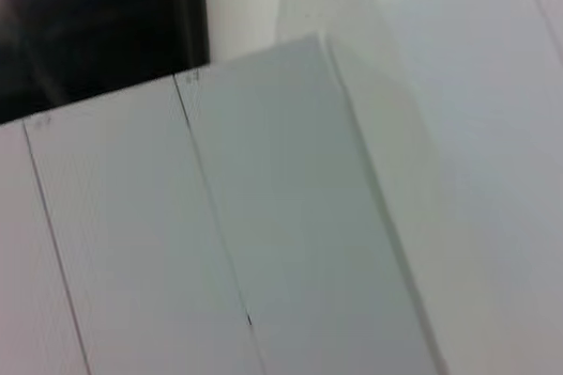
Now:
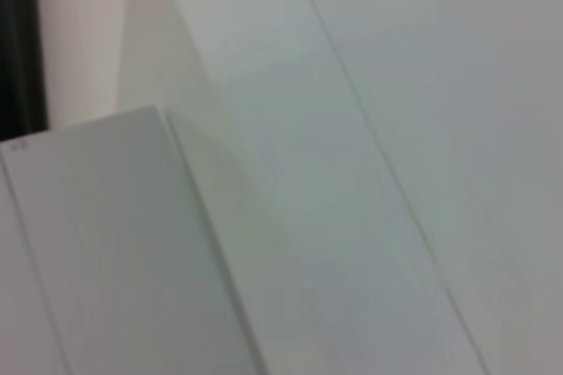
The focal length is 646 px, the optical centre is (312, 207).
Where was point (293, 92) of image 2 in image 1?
[470, 14]
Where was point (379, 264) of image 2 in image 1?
[559, 195]
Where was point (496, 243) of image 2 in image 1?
out of view
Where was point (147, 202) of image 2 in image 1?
[308, 131]
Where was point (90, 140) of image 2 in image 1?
[256, 71]
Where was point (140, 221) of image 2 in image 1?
[302, 150]
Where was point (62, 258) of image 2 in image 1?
[233, 183]
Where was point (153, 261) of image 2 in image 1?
[314, 188]
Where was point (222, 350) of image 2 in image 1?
[379, 276]
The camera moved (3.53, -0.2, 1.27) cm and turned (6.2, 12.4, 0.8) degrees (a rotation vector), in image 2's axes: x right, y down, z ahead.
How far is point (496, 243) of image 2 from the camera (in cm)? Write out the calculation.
Same point in image 1: out of view, so can't triangulate
Depth by eye ≈ 57.3 cm
